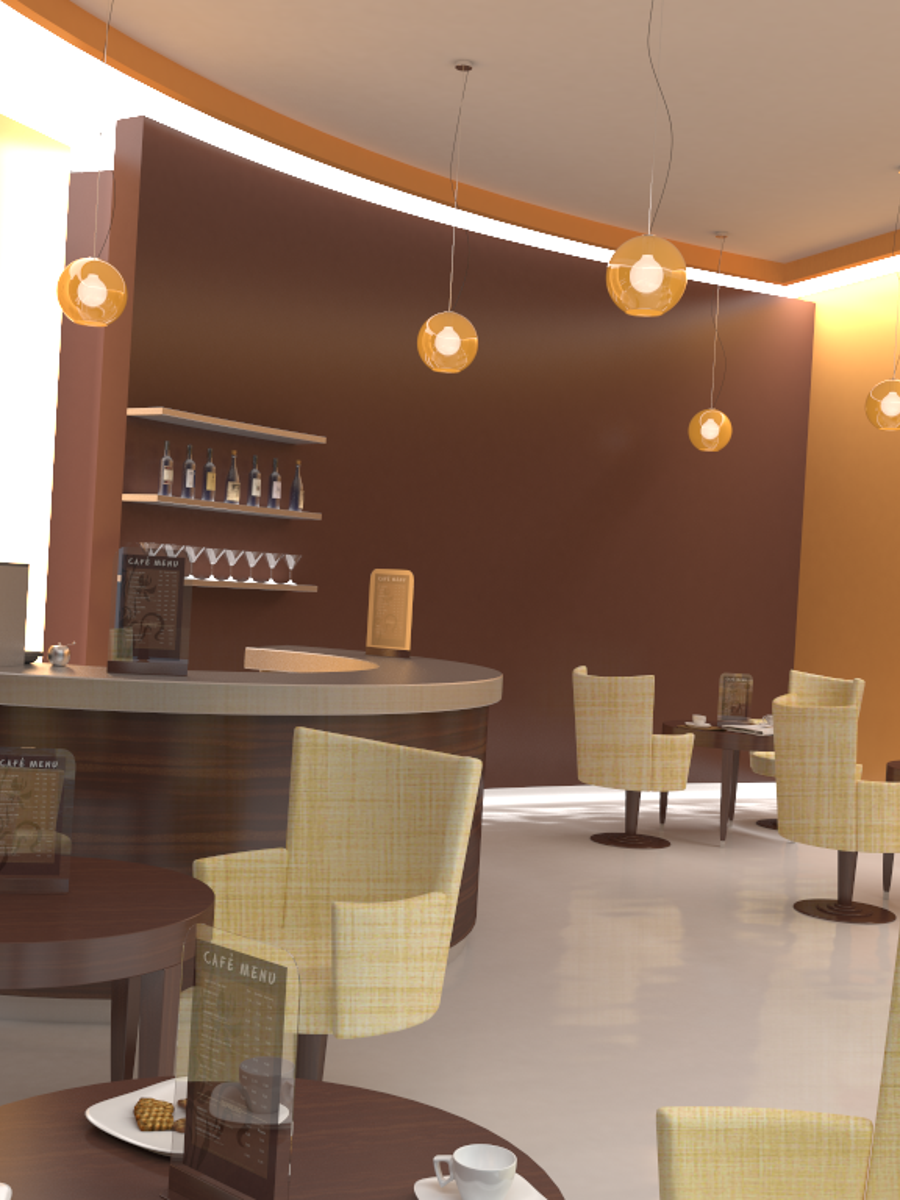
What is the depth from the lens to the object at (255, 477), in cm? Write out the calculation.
Edges: (256, 454), (251, 506)
Real size across the line of sight ≈ 29.4 cm
Apparent size = √((256 − 251)² + (506 − 454)²) = 52 px
Focal length ≈ 1390 px
Depth = focal length × real size / apparent size = 1390 × 29.4 / 52 = 785.9 cm
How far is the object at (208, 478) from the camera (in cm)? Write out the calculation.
Edges: (212, 449), (208, 501)
Real size across the line of sight ≈ 28.2 cm
Apparent size = √((212 − 208)² + (501 − 449)²) = 52 px
Depth = focal length × real size / apparent size = 1390 × 28.2 / 52 = 753.8 cm
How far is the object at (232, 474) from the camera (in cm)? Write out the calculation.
Edges: (236, 452), (231, 503)
Real size across the line of sight ≈ 28.8 cm
Apparent size = √((236 − 231)² + (503 − 452)²) = 51 px
Depth = focal length × real size / apparent size = 1390 × 28.8 / 51 = 784.9 cm
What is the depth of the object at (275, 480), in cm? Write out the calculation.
Edges: (277, 460), (273, 509)
Real size across the line of sight ≈ 28.6 cm
Apparent size = √((277 − 273)² + (509 − 460)²) = 49 px
Depth = focal length × real size / apparent size = 1390 × 28.6 / 49 = 811.3 cm
